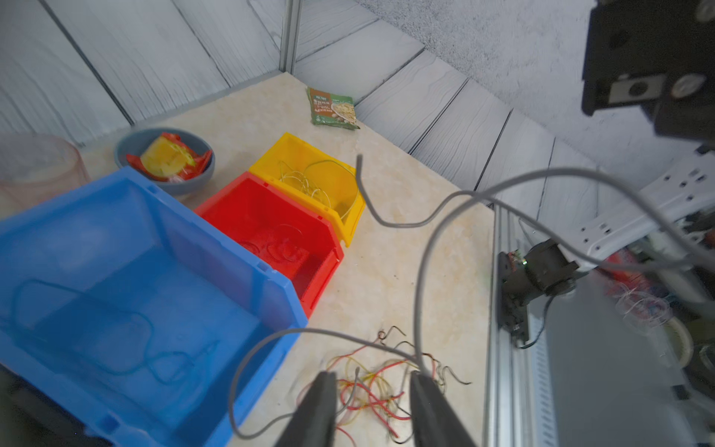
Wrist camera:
Q1. Tell the distance of the fingers tips to the blue bin at x=140, y=304.
A. 55.5 cm B. 18.6 cm C. 10.7 cm D. 32.1 cm
A1. D

Q2. How far would the fingers have to move in a straight line to touch the red bin at x=284, y=233?
A. 23.3 cm B. 33.1 cm
A2. B

Q3. Along the gripper's axis, how far is the yellow bin at x=316, y=179 ahead of the jaws?
A. 39.9 cm B. 13.7 cm C. 23.4 cm D. 8.0 cm
A3. A

Q4. The yellow bin at x=316, y=179, left of the hand or right of it?
A. right B. left
A4. B

